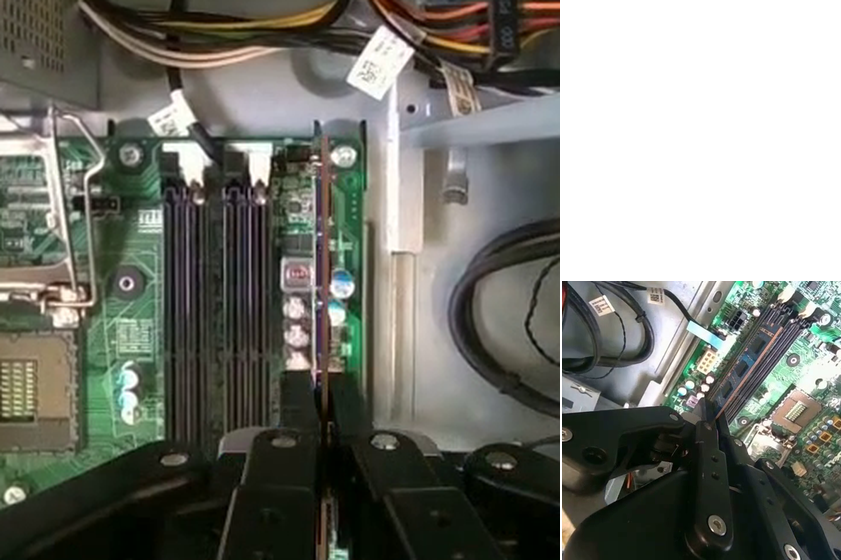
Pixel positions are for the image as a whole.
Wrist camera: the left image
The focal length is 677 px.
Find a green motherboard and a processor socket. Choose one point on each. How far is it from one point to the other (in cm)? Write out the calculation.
Green motherboard: at (128, 219), depth ~ 22.8 cm
Processor socket: at (17, 388), depth ~ 22.8 cm
Offset across the image ~ 6.9 cm
Depth offset = 22.8 - 22.8 = 0.0 cm
Total distance = sqrt(offset across the image**2 + depth offset**2) = sqrt(6.9**2 + 0.0**2) = 6.9 cm
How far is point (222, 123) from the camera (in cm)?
23.8
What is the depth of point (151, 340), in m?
0.23
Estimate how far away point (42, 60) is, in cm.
17.7
